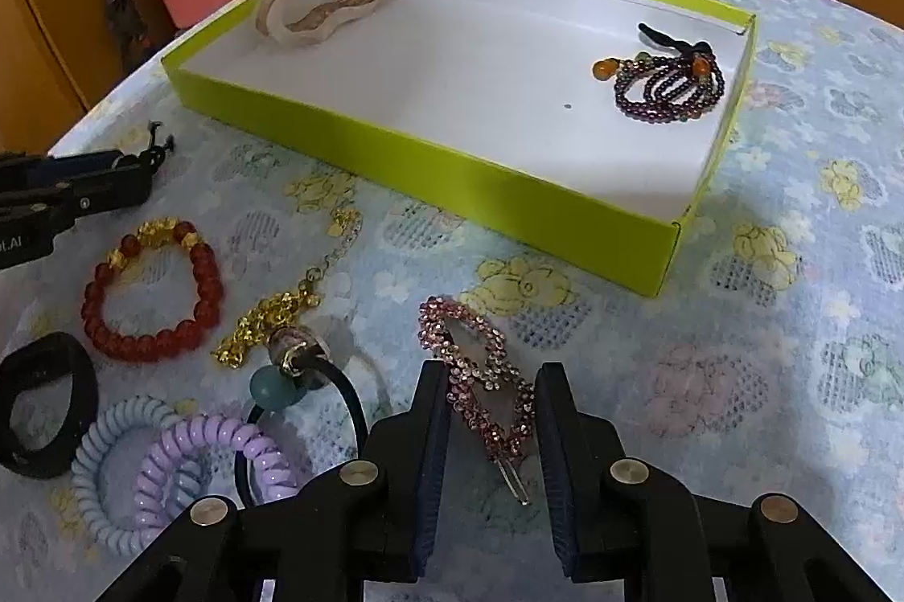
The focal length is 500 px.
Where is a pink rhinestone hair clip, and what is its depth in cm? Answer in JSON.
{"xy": [485, 375], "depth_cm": 12.6}
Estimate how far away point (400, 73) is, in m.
0.23
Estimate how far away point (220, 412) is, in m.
0.13
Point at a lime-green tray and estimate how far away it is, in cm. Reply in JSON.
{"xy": [493, 187], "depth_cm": 14.2}
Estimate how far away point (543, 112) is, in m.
0.20
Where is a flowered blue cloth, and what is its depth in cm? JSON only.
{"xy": [853, 358], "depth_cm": 12.0}
